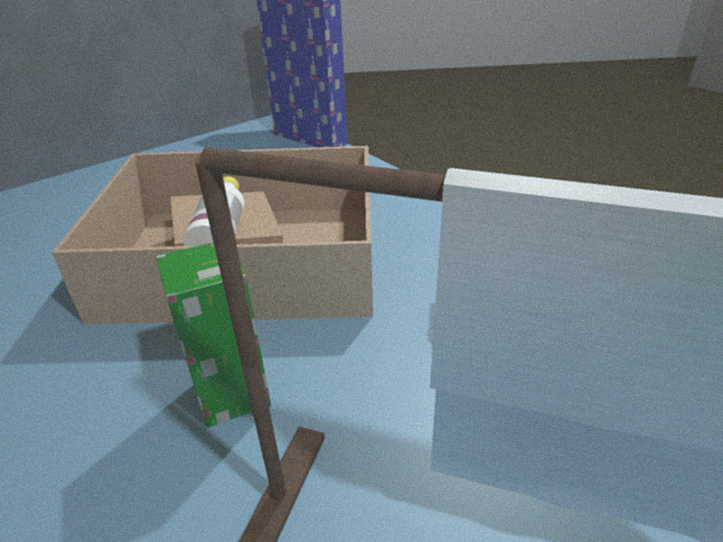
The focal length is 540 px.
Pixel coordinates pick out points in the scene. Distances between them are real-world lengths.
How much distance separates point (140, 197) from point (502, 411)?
769 mm

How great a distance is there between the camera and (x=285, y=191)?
0.958 m

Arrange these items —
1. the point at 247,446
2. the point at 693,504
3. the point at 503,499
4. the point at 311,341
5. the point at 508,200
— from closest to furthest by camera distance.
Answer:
the point at 508,200, the point at 693,504, the point at 503,499, the point at 247,446, the point at 311,341

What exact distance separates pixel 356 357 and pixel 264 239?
23.6cm

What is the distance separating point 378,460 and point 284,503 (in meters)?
0.105

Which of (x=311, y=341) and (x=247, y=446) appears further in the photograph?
(x=311, y=341)

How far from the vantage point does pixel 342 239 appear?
89.7 cm

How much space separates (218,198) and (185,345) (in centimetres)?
24.8

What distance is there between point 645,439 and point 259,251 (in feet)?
1.549

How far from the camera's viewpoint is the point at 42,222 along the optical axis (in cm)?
98.2

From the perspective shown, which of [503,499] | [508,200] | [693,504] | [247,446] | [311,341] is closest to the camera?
[508,200]

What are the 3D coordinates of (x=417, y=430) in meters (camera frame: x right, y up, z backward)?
(0.061, -0.173, -0.588)

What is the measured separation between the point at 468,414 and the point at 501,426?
0.079ft

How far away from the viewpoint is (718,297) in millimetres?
254

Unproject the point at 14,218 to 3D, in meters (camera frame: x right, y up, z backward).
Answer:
(-0.640, 0.097, -0.999)

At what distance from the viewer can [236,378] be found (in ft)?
1.895

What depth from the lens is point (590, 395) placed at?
308mm

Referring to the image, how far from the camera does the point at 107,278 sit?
0.703 metres

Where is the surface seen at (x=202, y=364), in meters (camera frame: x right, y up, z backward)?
(-0.161, -0.095, -0.549)

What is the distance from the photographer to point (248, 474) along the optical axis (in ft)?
1.809

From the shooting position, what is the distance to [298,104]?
3.884ft

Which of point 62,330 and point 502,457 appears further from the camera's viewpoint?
point 62,330
